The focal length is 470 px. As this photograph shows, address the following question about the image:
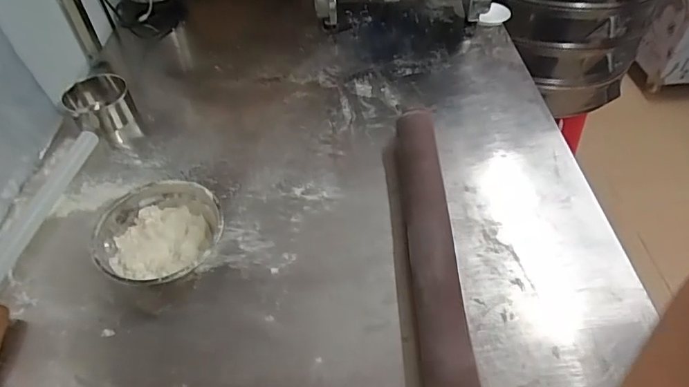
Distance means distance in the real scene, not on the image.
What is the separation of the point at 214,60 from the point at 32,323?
1.744 feet

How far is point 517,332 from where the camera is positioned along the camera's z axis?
1.664 ft

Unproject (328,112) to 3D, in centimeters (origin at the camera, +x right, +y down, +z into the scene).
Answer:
(-2.6, -13.1, 75.6)

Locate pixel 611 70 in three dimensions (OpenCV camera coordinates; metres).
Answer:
(0.644, -0.297, 1.122)

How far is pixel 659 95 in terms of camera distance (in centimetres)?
193.4

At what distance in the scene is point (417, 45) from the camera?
0.88m

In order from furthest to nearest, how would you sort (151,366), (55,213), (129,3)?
(129,3) → (55,213) → (151,366)

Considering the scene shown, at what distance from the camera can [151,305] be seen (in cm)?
53.5

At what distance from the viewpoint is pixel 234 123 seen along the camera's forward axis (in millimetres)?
725

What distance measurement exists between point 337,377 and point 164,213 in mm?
301

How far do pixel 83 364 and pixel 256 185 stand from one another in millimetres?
294

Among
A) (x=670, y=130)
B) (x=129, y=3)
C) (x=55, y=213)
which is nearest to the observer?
(x=55, y=213)

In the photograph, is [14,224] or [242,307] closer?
[242,307]

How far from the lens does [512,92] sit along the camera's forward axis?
0.78 meters

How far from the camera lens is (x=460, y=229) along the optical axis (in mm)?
599

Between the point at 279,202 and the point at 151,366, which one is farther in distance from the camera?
the point at 279,202

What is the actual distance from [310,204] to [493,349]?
0.29 metres

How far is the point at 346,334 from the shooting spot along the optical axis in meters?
0.51

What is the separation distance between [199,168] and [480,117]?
1.446 ft

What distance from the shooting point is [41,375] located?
1.579 ft

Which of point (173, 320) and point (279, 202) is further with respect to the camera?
point (279, 202)

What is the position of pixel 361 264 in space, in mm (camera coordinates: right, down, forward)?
(21, 86, 567)

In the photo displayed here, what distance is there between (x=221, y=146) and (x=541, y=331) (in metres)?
0.49
